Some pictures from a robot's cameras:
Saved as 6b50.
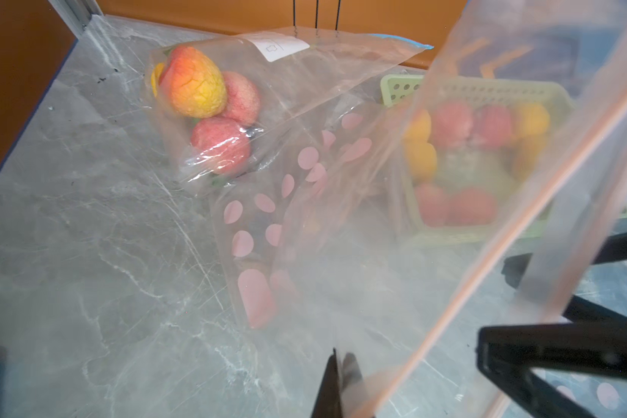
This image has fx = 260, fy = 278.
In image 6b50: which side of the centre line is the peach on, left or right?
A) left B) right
A) left
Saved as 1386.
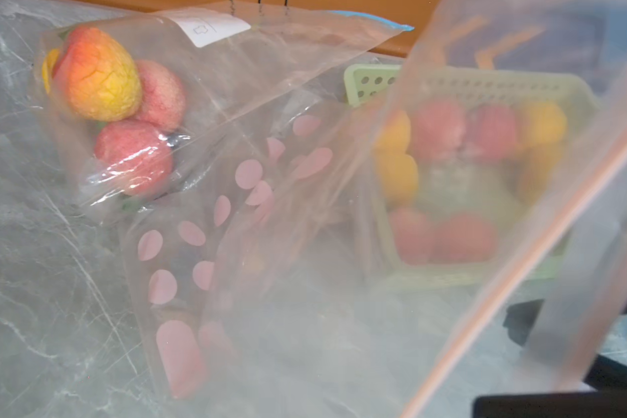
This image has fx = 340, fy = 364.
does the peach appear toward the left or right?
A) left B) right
A) left
